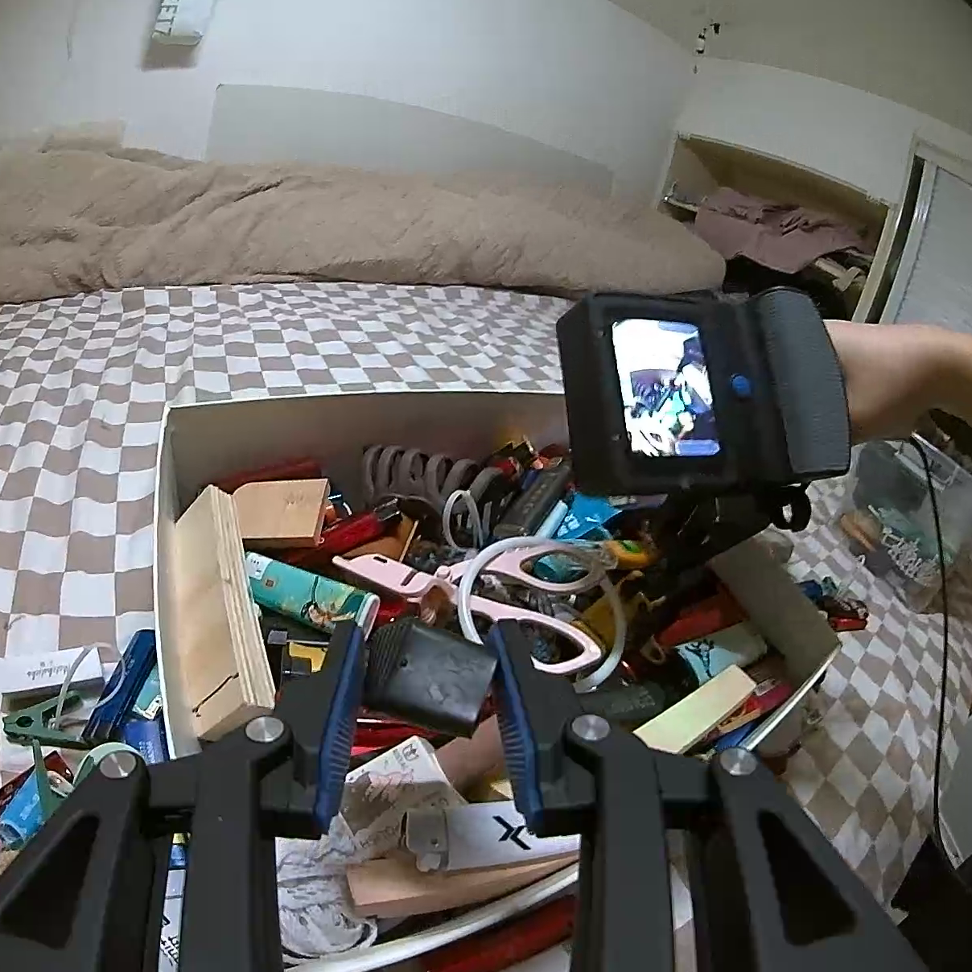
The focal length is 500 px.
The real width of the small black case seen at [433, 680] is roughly 28mm.
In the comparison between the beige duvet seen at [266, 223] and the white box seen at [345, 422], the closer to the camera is the white box.
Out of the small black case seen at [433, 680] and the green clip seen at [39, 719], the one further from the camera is the green clip.
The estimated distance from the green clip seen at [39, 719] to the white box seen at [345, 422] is 248mm.
